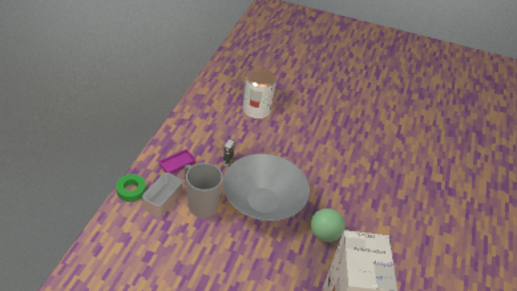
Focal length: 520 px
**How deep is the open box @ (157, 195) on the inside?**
Approximately 3.4 centimetres.

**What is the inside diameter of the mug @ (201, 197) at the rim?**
Approximately 6.9 centimetres.

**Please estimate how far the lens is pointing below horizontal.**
Approximately 45°.

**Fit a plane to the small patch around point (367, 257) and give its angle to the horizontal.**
Approximately 0°.

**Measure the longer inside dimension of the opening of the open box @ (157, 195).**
Approximately 8.1 centimetres.

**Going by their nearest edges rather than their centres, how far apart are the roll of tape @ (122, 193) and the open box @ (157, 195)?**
Approximately 1.5 centimetres.

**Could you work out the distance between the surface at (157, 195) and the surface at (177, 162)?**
Approximately 10.6 centimetres.

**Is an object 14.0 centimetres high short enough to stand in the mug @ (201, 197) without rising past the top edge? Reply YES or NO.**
NO.

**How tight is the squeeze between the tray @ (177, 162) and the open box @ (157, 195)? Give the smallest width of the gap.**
Approximately 2.2 centimetres.

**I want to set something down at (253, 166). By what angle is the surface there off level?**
Approximately 42°.

